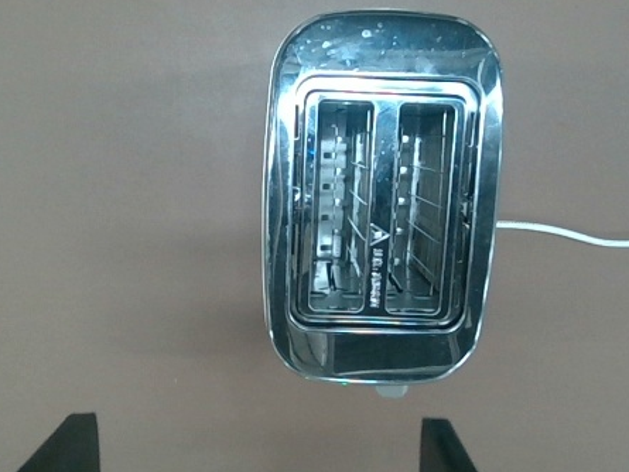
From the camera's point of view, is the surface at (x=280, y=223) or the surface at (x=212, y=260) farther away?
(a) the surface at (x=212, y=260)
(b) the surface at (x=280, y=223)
(a) the surface at (x=212, y=260)
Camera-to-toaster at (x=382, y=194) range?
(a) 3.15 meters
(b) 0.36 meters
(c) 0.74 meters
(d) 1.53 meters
(b) 0.36 meters
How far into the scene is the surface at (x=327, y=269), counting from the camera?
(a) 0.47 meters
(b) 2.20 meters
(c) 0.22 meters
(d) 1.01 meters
(a) 0.47 meters
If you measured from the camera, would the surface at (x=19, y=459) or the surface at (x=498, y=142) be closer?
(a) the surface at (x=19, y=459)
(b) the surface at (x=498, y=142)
(b) the surface at (x=498, y=142)
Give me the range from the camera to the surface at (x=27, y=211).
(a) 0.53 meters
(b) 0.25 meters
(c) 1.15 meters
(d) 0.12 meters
(a) 0.53 meters
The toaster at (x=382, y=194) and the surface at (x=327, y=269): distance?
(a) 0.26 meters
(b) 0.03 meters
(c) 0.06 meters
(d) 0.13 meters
(d) 0.13 meters
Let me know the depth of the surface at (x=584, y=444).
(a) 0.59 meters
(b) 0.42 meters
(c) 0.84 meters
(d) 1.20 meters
(a) 0.59 meters
